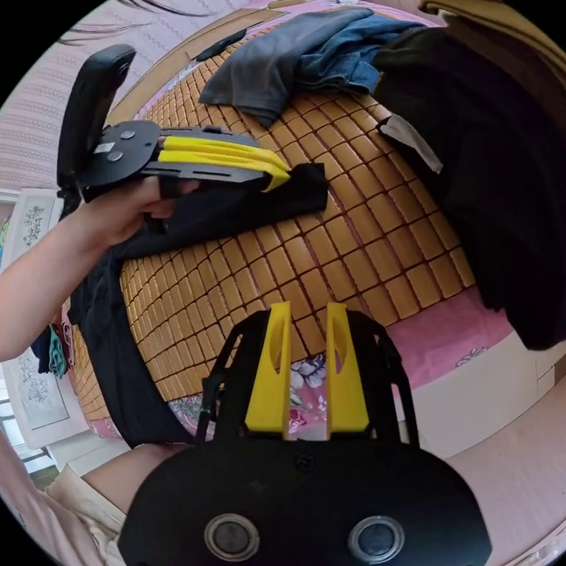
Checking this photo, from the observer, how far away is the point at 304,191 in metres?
0.228

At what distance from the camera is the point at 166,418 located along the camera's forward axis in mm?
334

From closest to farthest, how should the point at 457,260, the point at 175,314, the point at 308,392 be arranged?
the point at 457,260, the point at 308,392, the point at 175,314

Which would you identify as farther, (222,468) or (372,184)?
(372,184)

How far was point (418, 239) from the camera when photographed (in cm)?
18.2

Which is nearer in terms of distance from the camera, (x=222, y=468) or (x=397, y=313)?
(x=222, y=468)

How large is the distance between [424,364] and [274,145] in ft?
1.142

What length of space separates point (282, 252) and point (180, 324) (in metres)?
0.209

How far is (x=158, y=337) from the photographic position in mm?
332

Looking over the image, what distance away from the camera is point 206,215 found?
28.3 cm

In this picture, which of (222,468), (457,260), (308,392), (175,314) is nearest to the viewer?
(222,468)

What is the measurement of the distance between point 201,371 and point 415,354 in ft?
0.995

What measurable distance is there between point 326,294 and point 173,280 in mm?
254

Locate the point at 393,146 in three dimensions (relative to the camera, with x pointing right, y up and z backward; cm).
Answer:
(12.8, 17.1, -19.1)

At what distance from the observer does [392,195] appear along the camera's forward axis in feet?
0.637

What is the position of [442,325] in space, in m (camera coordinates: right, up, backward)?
(0.171, -0.042, -0.169)

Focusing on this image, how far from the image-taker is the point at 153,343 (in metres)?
0.340

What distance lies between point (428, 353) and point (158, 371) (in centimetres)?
45.4

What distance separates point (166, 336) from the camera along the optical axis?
322 millimetres

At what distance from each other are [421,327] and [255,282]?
206mm

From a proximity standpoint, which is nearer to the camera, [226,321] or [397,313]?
[397,313]

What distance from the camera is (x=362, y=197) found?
208mm

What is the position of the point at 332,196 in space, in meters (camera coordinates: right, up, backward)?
(0.056, 0.103, -0.223)
